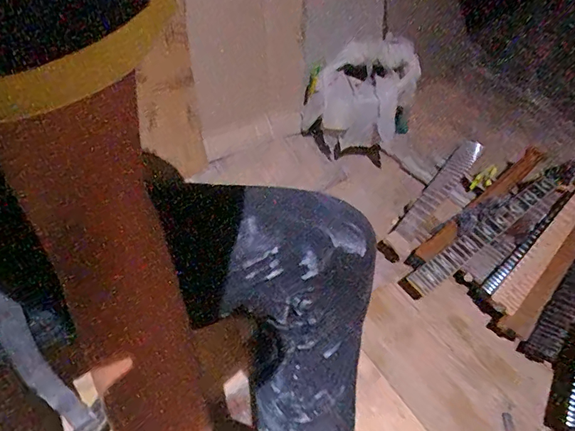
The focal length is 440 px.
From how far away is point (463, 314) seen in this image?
3.283 ft

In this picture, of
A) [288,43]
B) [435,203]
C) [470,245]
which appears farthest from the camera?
[288,43]

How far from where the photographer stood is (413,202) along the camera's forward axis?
1.162m

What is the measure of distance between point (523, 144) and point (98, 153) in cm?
115.8

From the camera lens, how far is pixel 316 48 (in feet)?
4.158

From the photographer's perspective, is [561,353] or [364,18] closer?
[561,353]

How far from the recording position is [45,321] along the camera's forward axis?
1.306 ft

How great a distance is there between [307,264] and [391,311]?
0.654 metres

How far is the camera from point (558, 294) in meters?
0.967

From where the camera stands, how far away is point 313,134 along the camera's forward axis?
1.322m

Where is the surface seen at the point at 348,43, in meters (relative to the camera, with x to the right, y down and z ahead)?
(0.168, -0.475, 1.226)

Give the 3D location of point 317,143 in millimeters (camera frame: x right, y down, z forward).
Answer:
(88, -215, 1322)

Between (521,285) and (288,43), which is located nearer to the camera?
(521,285)

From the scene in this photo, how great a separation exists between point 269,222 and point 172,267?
10.2cm

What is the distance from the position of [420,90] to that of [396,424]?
0.913m

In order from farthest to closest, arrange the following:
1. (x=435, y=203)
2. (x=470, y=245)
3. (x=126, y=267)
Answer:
(x=435, y=203)
(x=470, y=245)
(x=126, y=267)

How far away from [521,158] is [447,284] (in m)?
0.496

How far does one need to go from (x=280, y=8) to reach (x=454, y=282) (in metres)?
0.888

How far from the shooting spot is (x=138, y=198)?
0.416 m

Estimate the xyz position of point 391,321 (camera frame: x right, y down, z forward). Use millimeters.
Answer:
(236, 239, 1005)

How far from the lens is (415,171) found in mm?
1296

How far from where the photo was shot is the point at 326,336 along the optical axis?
0.465 m
